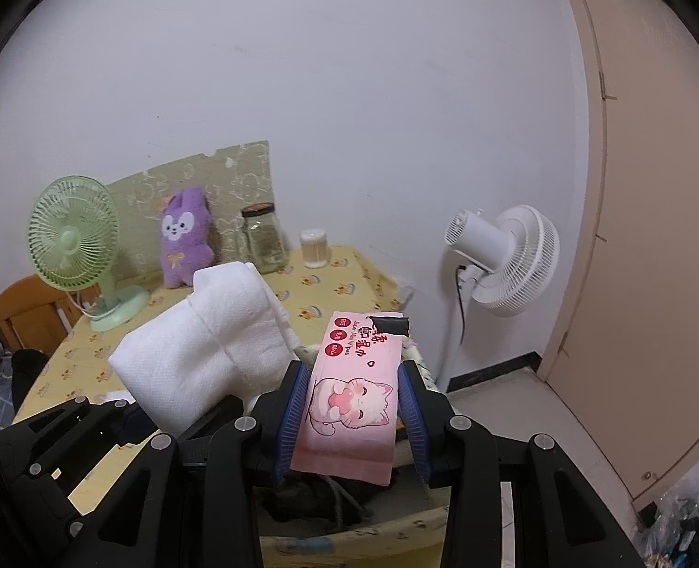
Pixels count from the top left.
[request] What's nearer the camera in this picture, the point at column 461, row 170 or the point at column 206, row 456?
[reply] the point at column 206, row 456
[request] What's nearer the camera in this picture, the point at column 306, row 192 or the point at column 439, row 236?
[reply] the point at column 306, row 192
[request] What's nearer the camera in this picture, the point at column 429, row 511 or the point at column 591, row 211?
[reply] the point at column 429, row 511
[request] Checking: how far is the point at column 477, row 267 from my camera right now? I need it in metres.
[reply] 0.646 metres
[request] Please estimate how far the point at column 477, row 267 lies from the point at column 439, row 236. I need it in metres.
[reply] 0.165 metres
